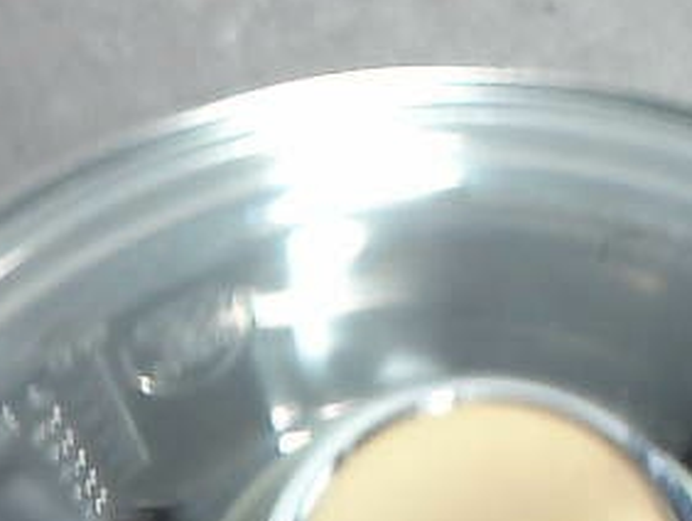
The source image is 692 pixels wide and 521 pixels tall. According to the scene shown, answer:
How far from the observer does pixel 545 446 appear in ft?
0.398

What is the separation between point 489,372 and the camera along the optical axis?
0.217 m

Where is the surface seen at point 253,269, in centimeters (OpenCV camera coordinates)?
(-1.7, 0.2, 21.8)

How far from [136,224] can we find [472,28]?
0.816 feet

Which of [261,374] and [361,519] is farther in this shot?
[261,374]

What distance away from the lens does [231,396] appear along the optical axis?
229 millimetres

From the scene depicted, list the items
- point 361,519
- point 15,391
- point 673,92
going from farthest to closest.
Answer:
point 673,92 > point 15,391 > point 361,519

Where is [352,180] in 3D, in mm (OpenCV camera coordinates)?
(1, -15, 217)

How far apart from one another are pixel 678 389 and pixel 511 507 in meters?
0.104

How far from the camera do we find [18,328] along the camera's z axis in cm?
21.5

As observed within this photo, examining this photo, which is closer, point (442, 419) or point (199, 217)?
point (442, 419)

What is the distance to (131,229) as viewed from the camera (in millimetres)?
214

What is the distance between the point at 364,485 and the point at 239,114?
0.116 metres

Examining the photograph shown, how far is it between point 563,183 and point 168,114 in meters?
0.228

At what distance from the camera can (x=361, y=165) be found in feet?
0.713

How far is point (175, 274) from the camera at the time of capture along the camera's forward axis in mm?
217

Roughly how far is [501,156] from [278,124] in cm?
4.3

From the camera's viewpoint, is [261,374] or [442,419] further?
[261,374]

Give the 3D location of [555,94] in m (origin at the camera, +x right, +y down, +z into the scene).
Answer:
(0.042, -0.033, 0.220)

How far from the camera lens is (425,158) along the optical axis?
8.55 inches

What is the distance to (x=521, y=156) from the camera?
0.710ft

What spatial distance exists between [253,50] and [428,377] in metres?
0.240

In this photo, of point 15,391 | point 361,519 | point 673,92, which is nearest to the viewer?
point 361,519
